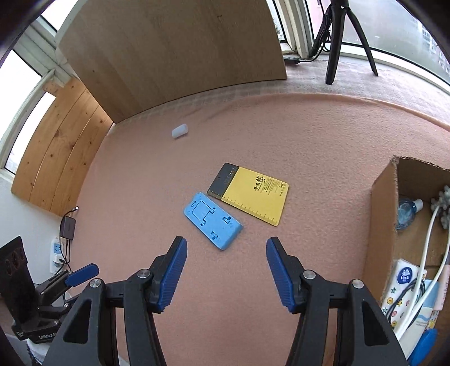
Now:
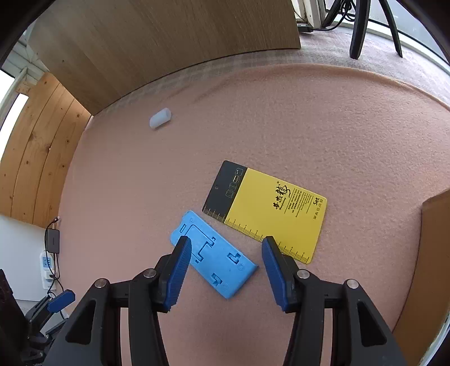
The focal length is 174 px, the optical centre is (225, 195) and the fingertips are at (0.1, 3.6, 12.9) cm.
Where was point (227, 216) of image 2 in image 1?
[223, 195]
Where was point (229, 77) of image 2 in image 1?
[231, 103]
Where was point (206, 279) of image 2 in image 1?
[207, 236]
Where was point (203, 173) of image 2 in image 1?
[209, 169]
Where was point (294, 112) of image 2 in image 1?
[272, 129]
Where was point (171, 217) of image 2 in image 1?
[185, 197]
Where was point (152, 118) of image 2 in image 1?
[173, 130]
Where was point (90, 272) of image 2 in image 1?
[104, 253]
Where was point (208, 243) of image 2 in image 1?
[210, 211]
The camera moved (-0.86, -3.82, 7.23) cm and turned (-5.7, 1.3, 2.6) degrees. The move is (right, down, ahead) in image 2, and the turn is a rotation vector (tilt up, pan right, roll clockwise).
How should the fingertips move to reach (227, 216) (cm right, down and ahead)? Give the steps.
In image 1: (223, 195)
Lens distortion: small
With the camera's turn undone = (223, 195) rotated by (5.7, -1.3, -2.6) degrees = (219, 178)
Disparity in y = 178 - 216 = -38 px
Pixels from centre = 178 - 195 = -17 px
Depth = (focal length × move down - pixels from centre × move ahead) / disparity = (174 × (-3.82) - (-17) × 7.23) / (-38) = (-664.68 - (-122.91)) / (-38) = -541.77 / (-38) = 14.3 cm
Right of the camera = (x - centre x) × depth / focal length = (227 - 225) × 14.3 / 174 = 0.2 cm
Down from the camera = (y - centre y) × depth / focal length = (216 - 195) × 14.3 / 174 = 1.7 cm
Offset = (right, down, depth) - fingertips = (0.2, 1.7, 14.3) - (0.1, 3.6, 12.9) = (0.1, -1.9, 1.4) cm
Would closing now pinch that exact spot? no
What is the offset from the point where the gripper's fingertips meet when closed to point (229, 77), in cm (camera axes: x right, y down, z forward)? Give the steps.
In image 1: (231, 103)
Lens distortion: too large to triangulate
Depth by eye ≈ 18.1 cm
Right of the camera ≈ 0.5 cm
Down from the camera ≈ -14.8 cm
Offset = (right, down, depth) - fingertips = (0.5, -14.8, 18.1) - (0.1, 3.6, 12.9) = (0.4, -18.4, 5.2) cm
Would closing now pinch that exact spot? no
